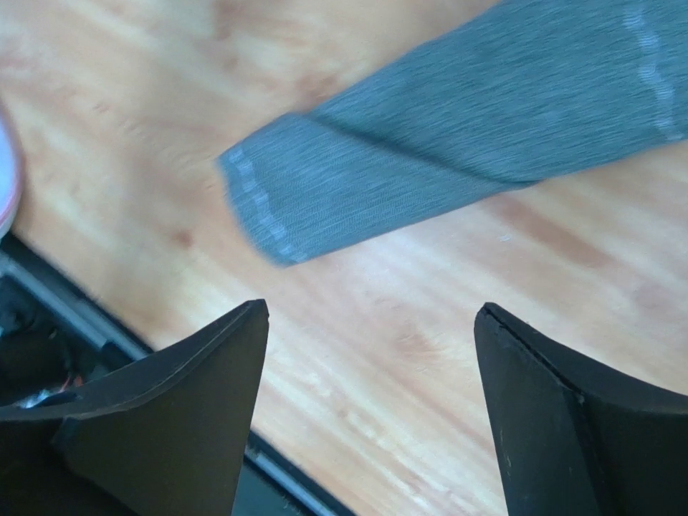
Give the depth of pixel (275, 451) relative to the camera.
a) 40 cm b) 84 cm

a

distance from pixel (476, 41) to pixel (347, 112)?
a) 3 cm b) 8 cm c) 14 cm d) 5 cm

b

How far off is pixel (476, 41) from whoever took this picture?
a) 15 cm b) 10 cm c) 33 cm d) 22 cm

d

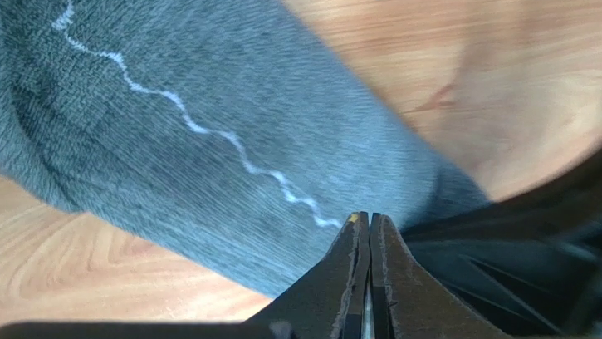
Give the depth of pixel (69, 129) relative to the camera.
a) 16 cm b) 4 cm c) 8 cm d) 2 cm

a

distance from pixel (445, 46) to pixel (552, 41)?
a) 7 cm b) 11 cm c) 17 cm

a

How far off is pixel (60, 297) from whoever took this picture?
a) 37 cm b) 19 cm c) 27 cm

b

